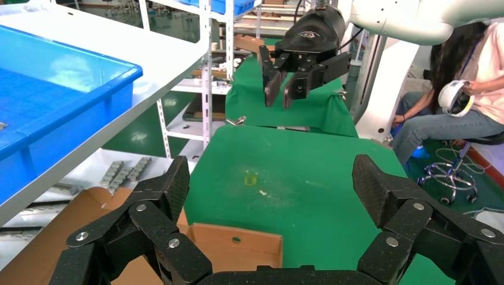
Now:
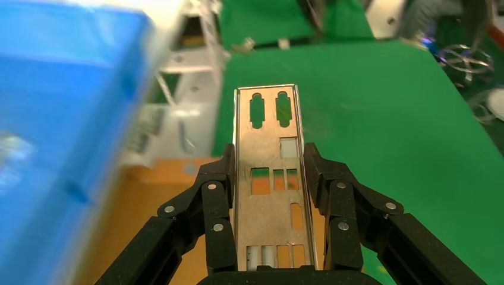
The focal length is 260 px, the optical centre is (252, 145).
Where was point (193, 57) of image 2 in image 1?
[197, 127]
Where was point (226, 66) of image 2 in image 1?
[214, 133]
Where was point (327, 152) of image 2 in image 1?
[282, 218]
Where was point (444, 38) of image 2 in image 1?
[432, 156]
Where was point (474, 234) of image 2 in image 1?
out of view
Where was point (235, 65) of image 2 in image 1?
[223, 133]
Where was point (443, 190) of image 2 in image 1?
hidden
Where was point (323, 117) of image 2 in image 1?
[286, 188]
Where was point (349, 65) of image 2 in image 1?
[321, 150]
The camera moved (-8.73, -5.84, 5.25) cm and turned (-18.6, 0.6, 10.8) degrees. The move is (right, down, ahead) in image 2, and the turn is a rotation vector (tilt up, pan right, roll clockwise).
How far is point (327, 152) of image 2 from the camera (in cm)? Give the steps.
In image 1: (282, 218)
Lens distortion: small
With the camera's turn undone = (282, 218) rotated by (18.6, -0.6, -10.8) degrees = (283, 126)
Parallax in x = 283 - 327 = -44 px
Pixels from centre = 283 - 252 = 31 px
Depth = (focal length * move right - pixels from centre * move ahead) / parallax = (260 * (-8.73) - 31 * 5.25) / (-44) = (-2269.8 - 162.75) / (-44) = -2432.55 / (-44) = 55.3 cm
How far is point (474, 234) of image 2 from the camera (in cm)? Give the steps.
In image 1: out of view, so can't triangulate
Estimated depth ~ 43.2 cm
